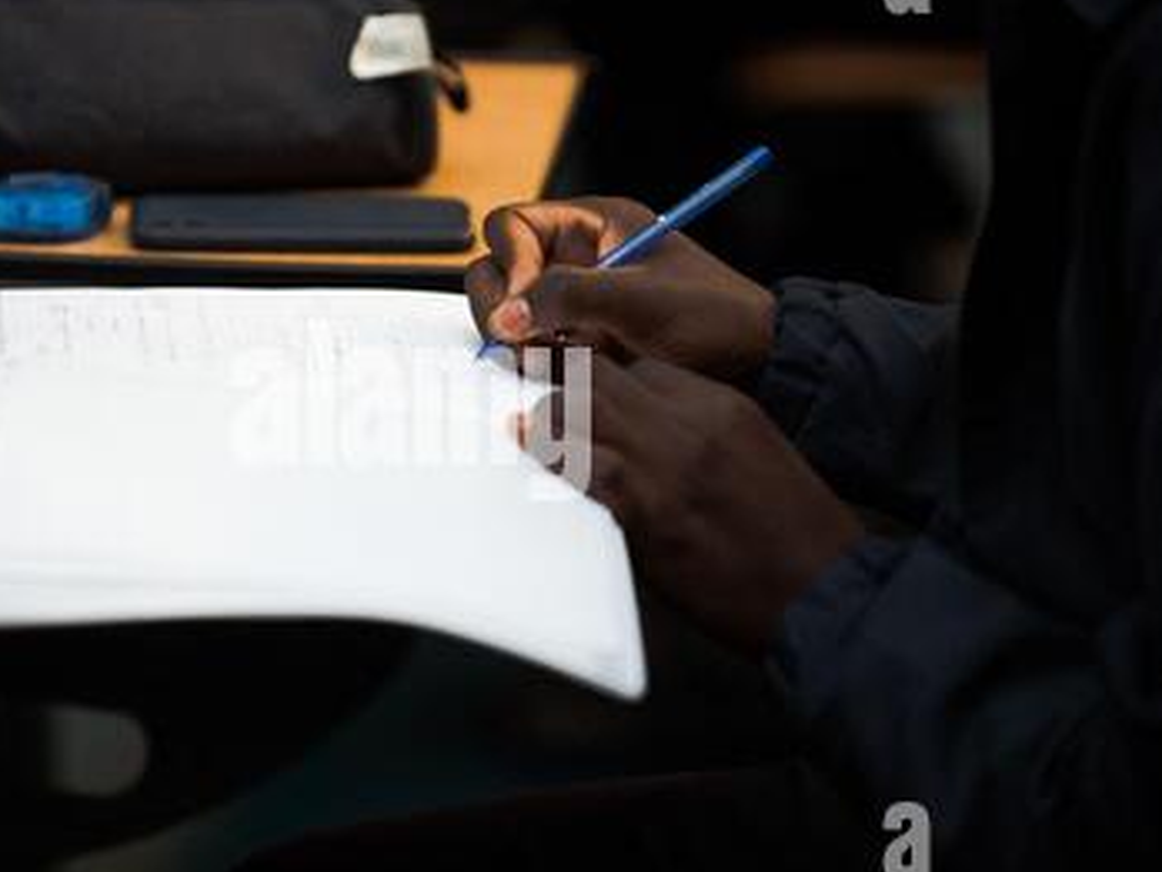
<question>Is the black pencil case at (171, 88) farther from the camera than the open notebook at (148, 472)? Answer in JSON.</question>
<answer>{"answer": true}</answer>
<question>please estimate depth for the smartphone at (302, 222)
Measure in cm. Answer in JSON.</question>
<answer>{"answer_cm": 122.8}</answer>
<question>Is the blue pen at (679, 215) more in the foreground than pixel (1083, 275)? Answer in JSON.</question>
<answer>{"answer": false}</answer>
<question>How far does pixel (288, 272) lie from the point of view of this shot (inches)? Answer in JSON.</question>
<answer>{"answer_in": 46.4}</answer>
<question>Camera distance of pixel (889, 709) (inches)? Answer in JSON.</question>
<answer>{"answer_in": 36.3}</answer>
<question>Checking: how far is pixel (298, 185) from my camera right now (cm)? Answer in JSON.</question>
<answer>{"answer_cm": 128.7}</answer>
